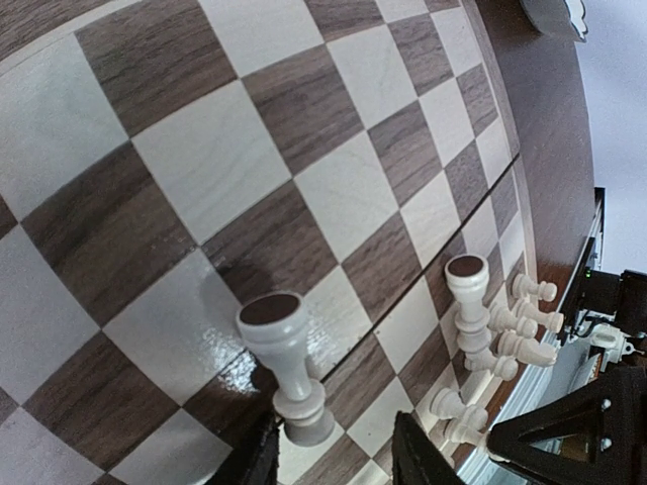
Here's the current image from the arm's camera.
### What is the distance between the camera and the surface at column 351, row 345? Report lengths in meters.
0.110 m.

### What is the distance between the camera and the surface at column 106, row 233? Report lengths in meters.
0.062 m.

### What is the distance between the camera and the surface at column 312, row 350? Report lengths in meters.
0.101 m.

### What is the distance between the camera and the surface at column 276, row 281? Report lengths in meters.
0.090 m.

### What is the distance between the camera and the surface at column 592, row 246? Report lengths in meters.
0.453 m.

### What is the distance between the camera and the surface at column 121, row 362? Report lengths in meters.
0.067 m.

